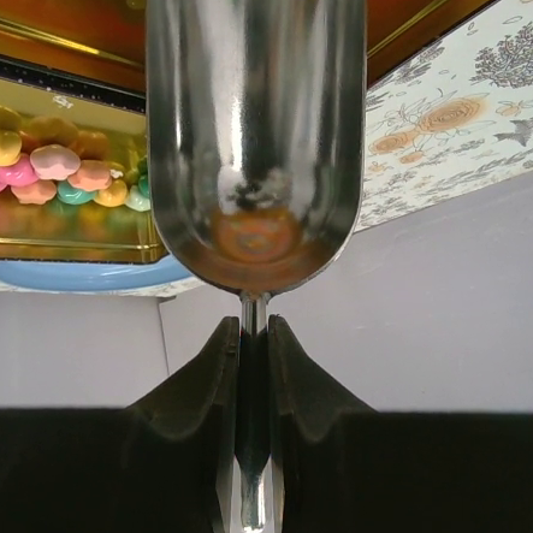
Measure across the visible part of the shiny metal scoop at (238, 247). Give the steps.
True size ≈ 4.7 cm
Edges: (167, 247), (342, 247)
Apparent size = 342 − 167 = 175 px
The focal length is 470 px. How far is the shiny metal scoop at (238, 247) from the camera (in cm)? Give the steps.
Depth = focal length × true size / apparent size = 470 × 4.7 / 175 = 12.6 cm
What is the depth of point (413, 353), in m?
0.522
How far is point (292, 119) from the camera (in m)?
0.123
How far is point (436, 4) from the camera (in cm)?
12.9
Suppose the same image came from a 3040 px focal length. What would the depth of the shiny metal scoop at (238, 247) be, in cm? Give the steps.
Depth = focal length × true size / apparent size = 3040 × 4.7 / 175 = 81.6 cm
